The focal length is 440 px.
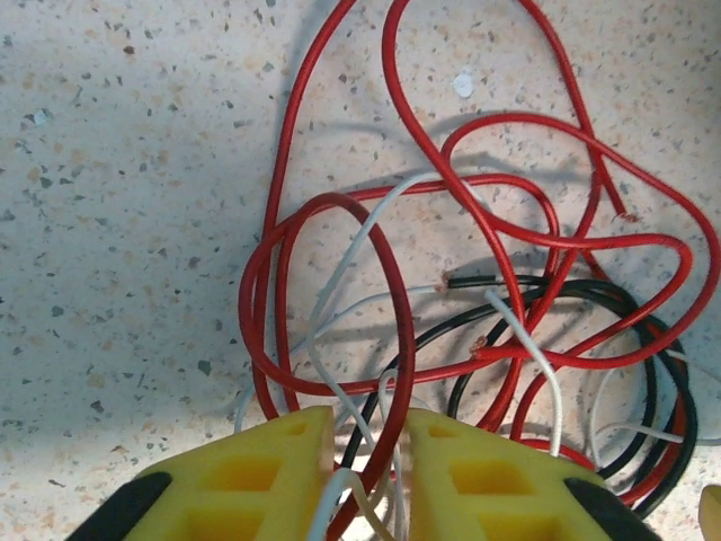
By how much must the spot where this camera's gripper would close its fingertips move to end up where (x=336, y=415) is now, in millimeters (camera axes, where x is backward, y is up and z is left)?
(-37, -9, 8)

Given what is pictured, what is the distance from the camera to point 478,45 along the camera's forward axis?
14.1 cm

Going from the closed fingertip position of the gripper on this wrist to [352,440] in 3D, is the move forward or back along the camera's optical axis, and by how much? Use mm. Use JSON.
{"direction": "forward", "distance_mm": 35}

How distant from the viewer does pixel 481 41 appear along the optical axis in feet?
0.464

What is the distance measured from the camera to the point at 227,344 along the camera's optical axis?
0.121 metres

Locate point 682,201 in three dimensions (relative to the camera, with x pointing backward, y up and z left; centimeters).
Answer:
(-16.0, 2.5, -11.8)

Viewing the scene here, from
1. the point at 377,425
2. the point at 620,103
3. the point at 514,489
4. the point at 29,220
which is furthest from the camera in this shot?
the point at 620,103

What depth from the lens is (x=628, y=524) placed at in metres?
0.053

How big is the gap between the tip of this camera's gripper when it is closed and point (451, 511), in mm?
39

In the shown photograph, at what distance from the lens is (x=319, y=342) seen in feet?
0.421

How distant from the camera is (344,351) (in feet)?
0.428

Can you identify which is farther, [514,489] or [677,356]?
[677,356]

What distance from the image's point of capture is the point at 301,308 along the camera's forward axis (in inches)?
4.99

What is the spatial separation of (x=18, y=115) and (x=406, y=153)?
0.334 ft

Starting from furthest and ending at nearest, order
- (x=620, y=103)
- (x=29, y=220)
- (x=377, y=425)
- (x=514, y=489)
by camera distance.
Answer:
(x=620, y=103), (x=377, y=425), (x=29, y=220), (x=514, y=489)

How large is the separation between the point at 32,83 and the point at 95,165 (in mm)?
23

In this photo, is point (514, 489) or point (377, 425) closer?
point (514, 489)

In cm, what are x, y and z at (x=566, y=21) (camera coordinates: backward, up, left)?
(-15.1, 8.6, -7.1)

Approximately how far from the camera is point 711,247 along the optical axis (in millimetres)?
160

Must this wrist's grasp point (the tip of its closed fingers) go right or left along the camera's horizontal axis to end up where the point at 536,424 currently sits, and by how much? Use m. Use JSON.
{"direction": "right", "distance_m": 0.060}

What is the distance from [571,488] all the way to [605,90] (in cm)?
14.7

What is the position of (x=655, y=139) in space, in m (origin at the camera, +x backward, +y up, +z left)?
(-0.163, 0.049, -0.111)

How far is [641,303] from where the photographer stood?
16.3cm

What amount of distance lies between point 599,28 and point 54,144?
177mm

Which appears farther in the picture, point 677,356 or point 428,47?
point 677,356

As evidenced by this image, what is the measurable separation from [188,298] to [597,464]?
151 mm

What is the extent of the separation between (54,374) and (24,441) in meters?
0.017
